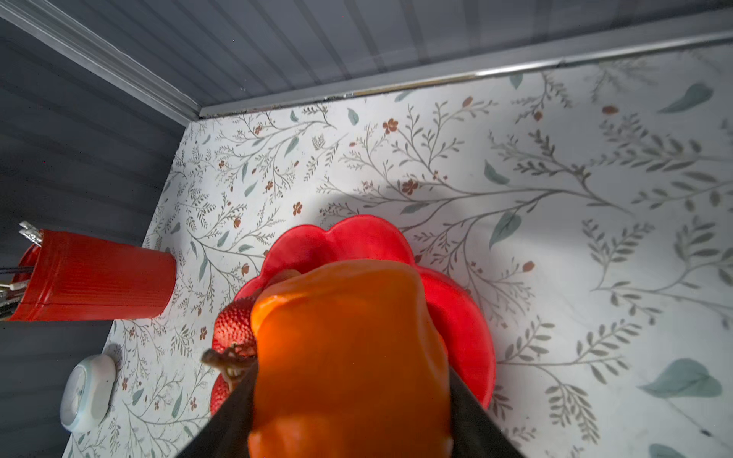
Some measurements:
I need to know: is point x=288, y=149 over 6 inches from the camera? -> Yes
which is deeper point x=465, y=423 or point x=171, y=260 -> Point x=171, y=260
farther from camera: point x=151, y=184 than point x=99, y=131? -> Yes
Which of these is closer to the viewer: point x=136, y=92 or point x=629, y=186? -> Point x=629, y=186
